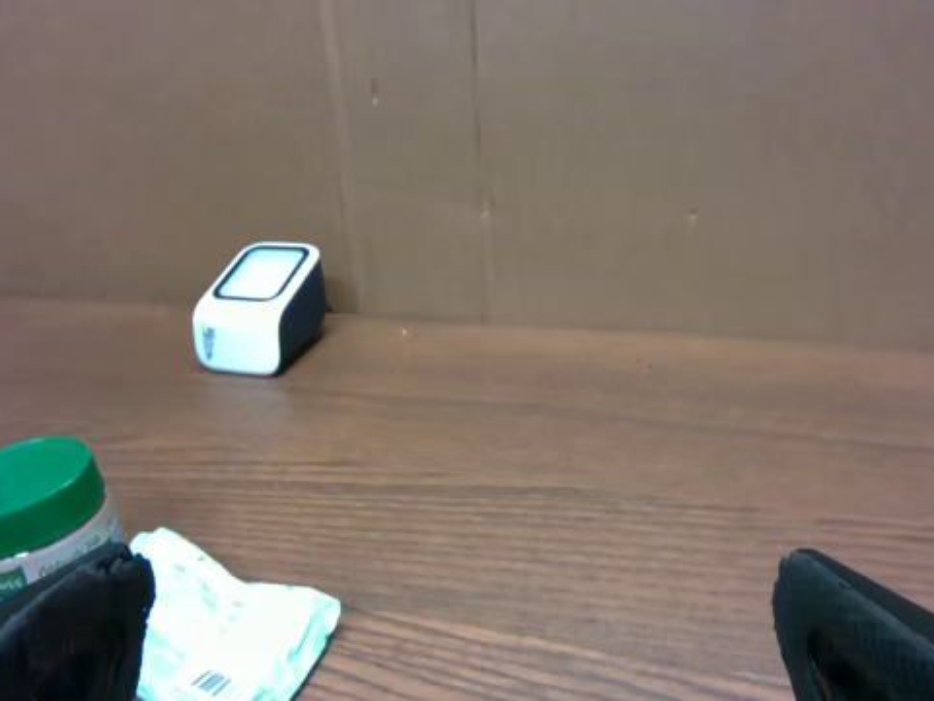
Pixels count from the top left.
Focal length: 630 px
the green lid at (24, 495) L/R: Left.
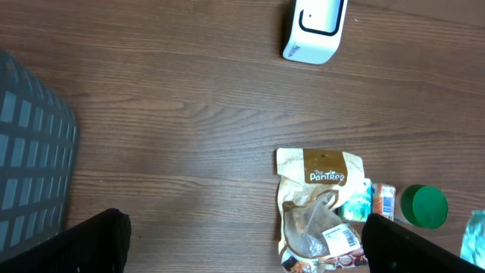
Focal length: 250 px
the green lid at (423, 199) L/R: Right.
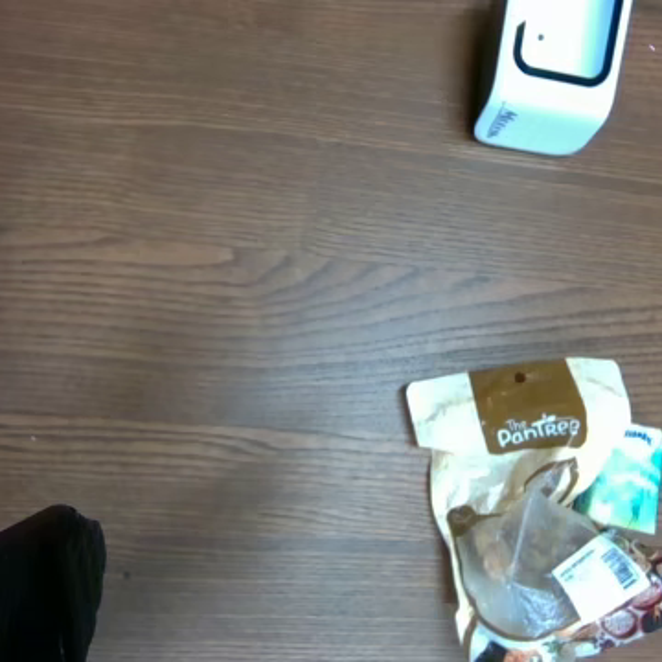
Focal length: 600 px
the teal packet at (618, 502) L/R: Right.
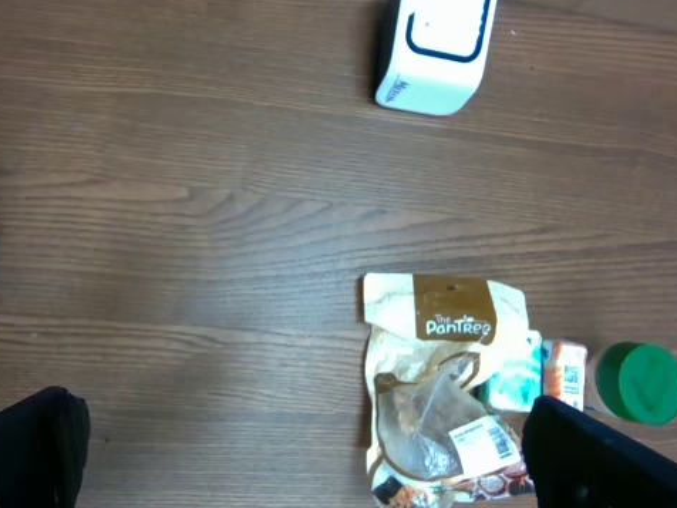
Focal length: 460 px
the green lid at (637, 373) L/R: Right.
